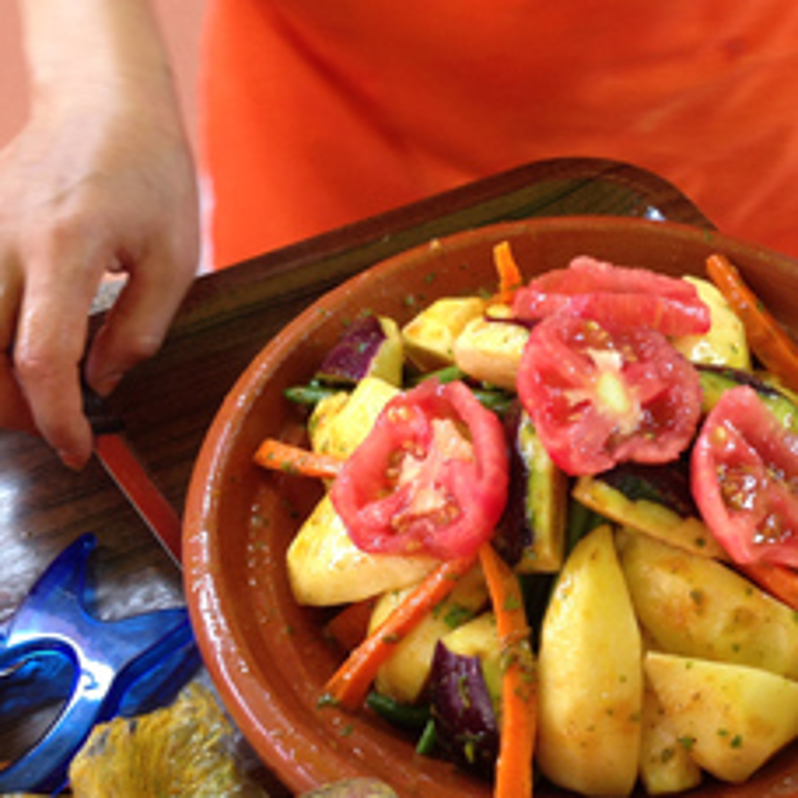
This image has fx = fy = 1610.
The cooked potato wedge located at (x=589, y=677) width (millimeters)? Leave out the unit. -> 31
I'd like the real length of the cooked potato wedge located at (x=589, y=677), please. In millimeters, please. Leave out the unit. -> 82
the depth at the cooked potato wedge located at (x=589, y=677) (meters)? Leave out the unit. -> 0.495
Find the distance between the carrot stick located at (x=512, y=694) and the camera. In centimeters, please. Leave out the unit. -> 49.9
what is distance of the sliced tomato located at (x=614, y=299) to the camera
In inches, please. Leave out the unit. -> 22.0
